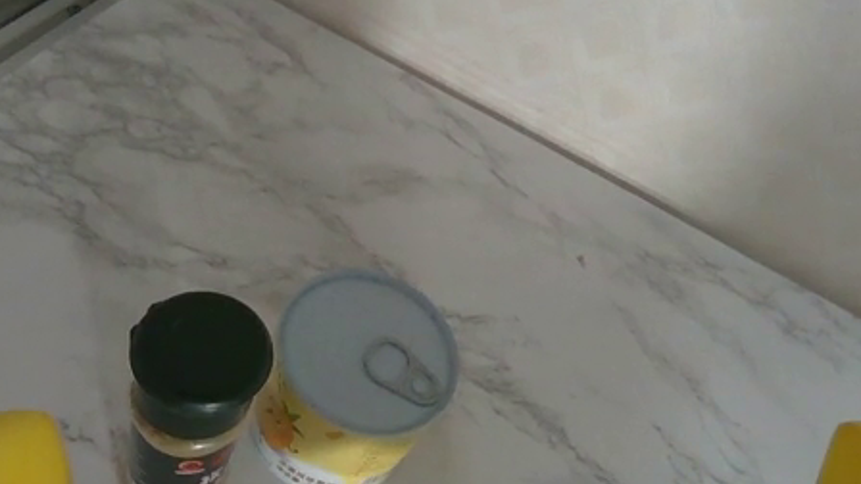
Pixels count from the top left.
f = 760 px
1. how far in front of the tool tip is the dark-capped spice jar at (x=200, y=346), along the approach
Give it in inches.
~4 in
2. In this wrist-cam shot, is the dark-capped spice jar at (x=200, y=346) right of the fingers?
no
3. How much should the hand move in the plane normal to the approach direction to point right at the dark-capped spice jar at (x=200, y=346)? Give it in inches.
3 in left, 3 in down
